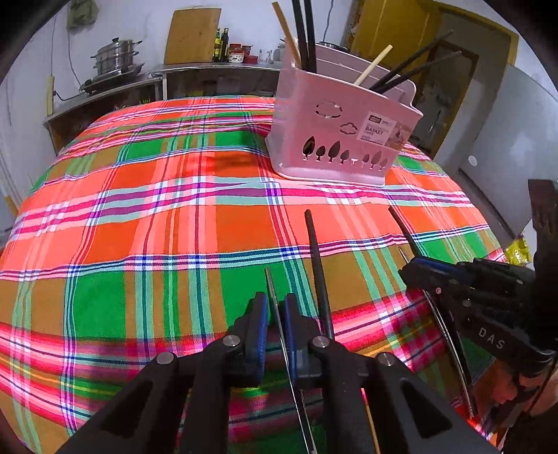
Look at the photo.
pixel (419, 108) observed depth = 236.3 centimetres
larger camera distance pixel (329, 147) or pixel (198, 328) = Pixel (329, 147)
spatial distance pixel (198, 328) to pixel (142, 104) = 50.7 centimetres
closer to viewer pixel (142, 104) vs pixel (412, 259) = Pixel (412, 259)
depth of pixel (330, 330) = 11.9 centimetres
